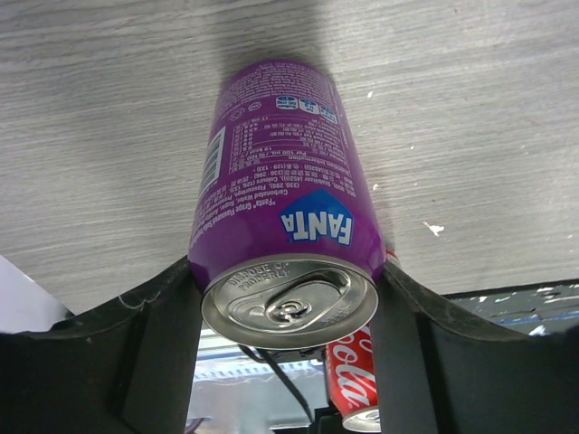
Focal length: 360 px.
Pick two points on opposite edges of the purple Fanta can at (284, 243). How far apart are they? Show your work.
Real span: about 12.1 cm
Edge pixels: (241, 71), (310, 346)
Span in the image = sqrt((310 - 241)^2 + (346 - 71)^2) = 284 px
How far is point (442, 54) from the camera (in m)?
0.166
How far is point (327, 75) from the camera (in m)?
0.170
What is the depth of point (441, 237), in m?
0.270
